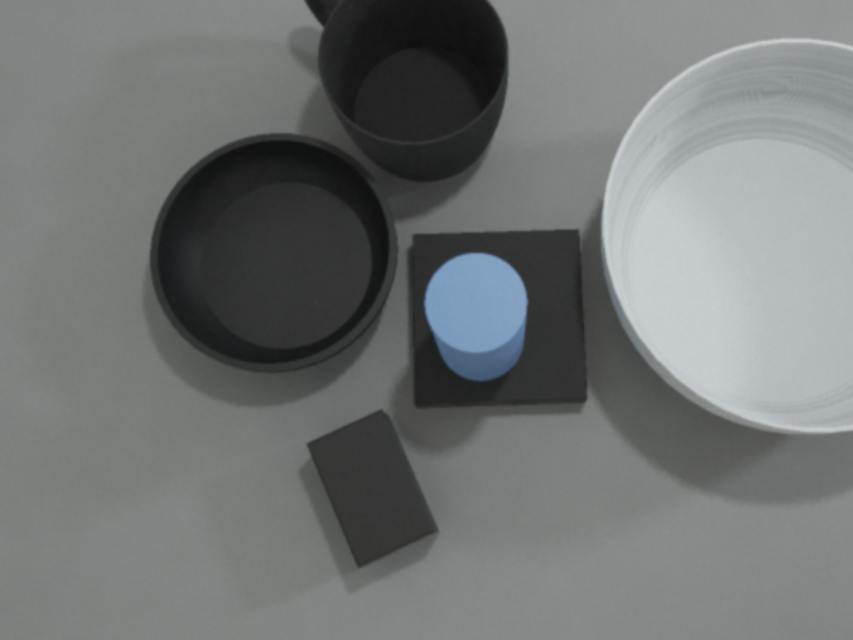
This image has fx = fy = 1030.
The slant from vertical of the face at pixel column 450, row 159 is 4°.
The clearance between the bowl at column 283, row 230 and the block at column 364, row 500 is 2.6 centimetres.
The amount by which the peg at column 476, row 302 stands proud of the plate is 6.7 centimetres.
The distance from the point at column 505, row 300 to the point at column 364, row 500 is 10.1 centimetres.
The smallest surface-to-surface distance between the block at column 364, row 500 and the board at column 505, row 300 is 1.2 centimetres.
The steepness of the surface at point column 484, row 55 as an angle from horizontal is 82°.
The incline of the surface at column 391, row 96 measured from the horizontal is 0°.
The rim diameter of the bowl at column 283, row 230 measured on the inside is 9.2 centimetres.
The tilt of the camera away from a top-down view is 12°.
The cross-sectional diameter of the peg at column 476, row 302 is 3.5 centimetres.
